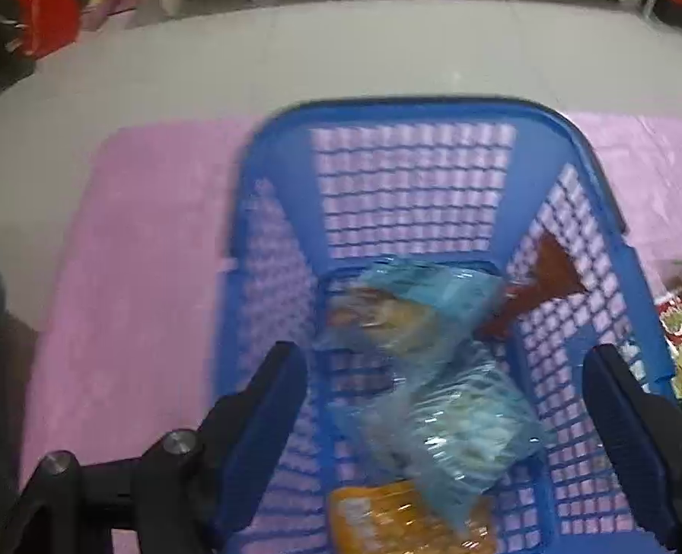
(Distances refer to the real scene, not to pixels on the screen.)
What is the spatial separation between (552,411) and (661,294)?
142mm

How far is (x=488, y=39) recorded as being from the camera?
3.711ft

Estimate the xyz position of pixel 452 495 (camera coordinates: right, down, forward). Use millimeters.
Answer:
(50, 110, 210)

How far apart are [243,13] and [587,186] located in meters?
1.41

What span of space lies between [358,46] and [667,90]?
90.0 centimetres

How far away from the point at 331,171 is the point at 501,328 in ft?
0.44

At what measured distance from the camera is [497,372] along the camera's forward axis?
9.00 inches

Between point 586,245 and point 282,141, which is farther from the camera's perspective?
point 282,141

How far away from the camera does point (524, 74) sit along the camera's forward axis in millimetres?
1051

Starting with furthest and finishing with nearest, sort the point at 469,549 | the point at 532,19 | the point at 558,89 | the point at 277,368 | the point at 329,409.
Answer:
the point at 532,19 > the point at 558,89 > the point at 329,409 > the point at 469,549 > the point at 277,368

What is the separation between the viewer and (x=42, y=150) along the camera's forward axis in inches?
42.36

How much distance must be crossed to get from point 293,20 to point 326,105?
1213 mm

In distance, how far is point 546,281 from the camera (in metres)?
0.22

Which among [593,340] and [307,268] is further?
[307,268]

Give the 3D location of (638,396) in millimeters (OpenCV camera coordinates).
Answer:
(59, 27, 79)

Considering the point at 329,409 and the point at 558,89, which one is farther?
the point at 558,89

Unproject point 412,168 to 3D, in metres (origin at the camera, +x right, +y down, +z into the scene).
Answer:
(0.040, -0.061, 0.256)

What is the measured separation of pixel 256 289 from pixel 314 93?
96.4 centimetres

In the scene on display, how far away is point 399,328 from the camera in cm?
25.2

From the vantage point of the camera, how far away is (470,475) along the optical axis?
20.8 cm

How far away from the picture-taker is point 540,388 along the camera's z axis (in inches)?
9.66

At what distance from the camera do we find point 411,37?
3.772ft

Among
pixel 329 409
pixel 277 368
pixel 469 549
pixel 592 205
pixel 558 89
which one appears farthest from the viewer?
pixel 558 89
